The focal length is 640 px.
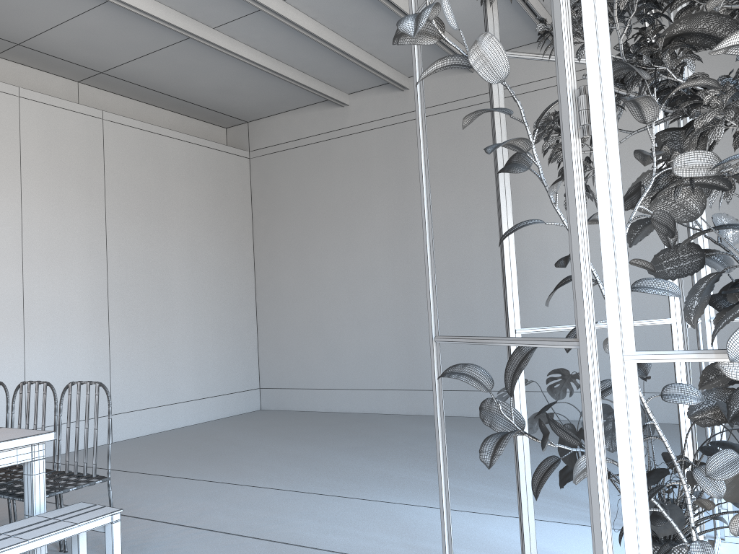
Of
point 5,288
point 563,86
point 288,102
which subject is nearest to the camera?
point 563,86

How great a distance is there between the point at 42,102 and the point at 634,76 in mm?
6565

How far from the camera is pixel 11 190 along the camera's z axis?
6.54 metres

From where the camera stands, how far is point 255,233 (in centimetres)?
958

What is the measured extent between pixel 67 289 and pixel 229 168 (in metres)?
3.14

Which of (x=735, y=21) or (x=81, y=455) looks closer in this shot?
(x=735, y=21)

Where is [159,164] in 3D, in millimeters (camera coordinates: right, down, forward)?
(-2687, -1438, 8202)

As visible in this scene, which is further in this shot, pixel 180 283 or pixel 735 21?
pixel 180 283

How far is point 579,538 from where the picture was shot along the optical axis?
136 inches

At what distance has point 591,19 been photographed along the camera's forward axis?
134cm

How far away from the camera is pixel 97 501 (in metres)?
4.76

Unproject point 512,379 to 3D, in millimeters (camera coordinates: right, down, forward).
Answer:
(385, 276, 1728)

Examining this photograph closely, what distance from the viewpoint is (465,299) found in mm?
7780

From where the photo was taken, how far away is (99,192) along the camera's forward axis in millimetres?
7419

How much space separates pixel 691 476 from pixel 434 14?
1642mm

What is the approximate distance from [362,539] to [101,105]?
6653mm

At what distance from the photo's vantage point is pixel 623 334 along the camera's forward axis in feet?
4.28

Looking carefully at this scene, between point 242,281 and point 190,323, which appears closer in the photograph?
point 190,323

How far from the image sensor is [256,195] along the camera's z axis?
377 inches

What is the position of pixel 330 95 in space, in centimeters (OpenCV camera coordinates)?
(-51, -237, 837)

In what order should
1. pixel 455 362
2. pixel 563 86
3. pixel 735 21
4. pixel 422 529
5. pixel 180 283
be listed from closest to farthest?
pixel 563 86, pixel 735 21, pixel 422 529, pixel 455 362, pixel 180 283

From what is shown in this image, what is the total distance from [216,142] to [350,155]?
235cm

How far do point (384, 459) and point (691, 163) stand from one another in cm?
442
